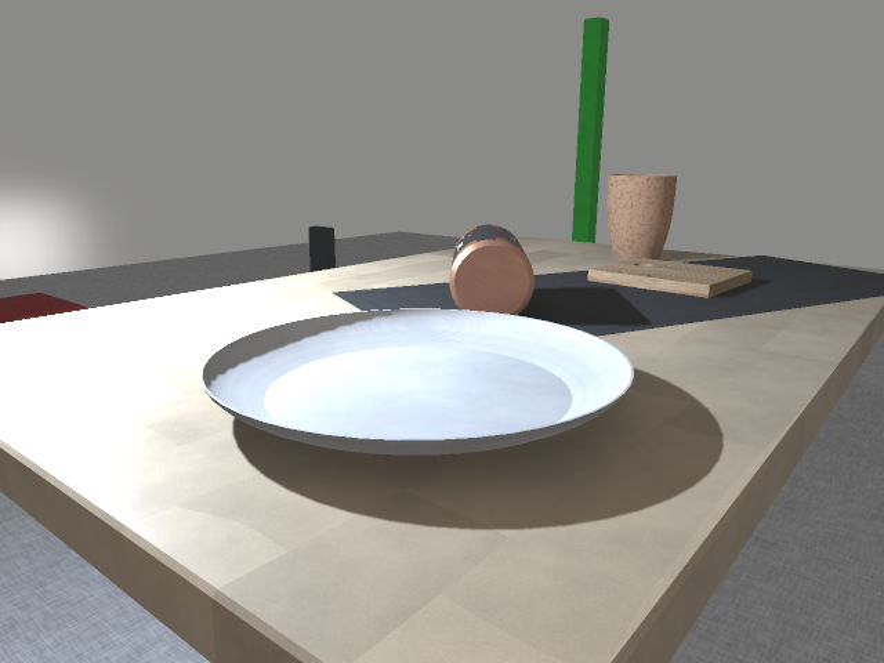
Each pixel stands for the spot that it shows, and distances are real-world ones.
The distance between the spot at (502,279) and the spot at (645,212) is 37.3 centimetres.
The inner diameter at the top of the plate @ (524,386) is 22.3 centimetres.
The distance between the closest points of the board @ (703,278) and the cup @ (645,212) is 4.2 centimetres.
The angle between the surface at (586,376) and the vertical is 64 degrees.
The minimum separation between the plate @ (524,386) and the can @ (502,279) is 5.0 centimetres.
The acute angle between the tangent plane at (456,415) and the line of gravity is 90 degrees.
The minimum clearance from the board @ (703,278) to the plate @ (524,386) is 26.1 centimetres.
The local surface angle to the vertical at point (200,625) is 0 degrees.
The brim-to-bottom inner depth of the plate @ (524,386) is 1.9 centimetres.
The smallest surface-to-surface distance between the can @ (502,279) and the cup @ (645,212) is 25.4 centimetres.
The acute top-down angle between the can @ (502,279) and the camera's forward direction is 2 degrees.
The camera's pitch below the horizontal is 15 degrees.
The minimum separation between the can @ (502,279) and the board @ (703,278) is 11.2 centimetres.
